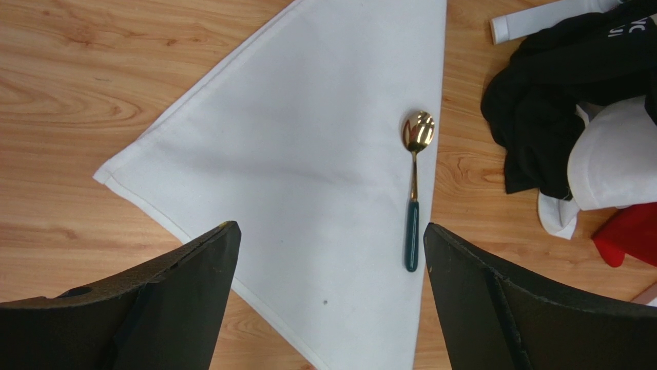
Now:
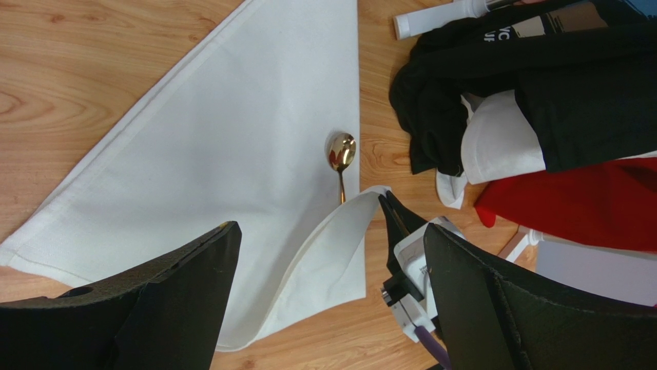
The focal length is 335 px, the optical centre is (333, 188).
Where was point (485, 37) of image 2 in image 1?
[610, 33]
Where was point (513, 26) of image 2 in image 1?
[651, 17]
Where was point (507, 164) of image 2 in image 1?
[631, 188]
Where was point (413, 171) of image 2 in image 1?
[508, 191]
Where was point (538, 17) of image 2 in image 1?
out of view
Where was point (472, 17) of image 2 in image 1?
[597, 12]
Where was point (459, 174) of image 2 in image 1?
[568, 198]
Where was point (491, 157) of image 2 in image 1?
[608, 178]
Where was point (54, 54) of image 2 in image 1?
[166, 71]
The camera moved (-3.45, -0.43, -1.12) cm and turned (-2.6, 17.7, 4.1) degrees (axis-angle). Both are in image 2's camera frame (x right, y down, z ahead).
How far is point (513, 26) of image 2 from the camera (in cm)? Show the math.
Same point in image 1: (651, 17)
Lens distortion: small
Without the rotation = (651, 17) rotated by (2.6, -17.7, -4.1) degrees = (489, 18)
Disparity in x = 489 - 513 = -24 px
Pixels from centre = 489 - 333 = 156 px
Depth = (focal length × move right - pixels from centre × move ahead) / disparity = (335 × (-3.45) - 156 × (-1.12)) / (-24) = (-1155.75 - (-174.72)) / (-24) = -981.03 / (-24) = 40.9 cm
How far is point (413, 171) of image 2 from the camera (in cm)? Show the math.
Same point in image 1: (508, 191)
Lens distortion: small
Without the rotation = (508, 191) rotated by (2.6, -17.7, -4.1) degrees = (391, 168)
Disparity in x = 391 - 413 = -22 px
Pixels from centre = 391 - 333 = 58 px
Depth = (focal length × move right - pixels from centre × move ahead) / disparity = (335 × (-3.45) - 58 × (-1.12)) / (-22) = (-1155.75 - (-64.96)) / (-22) = -1090.79 / (-22) = 49.6 cm
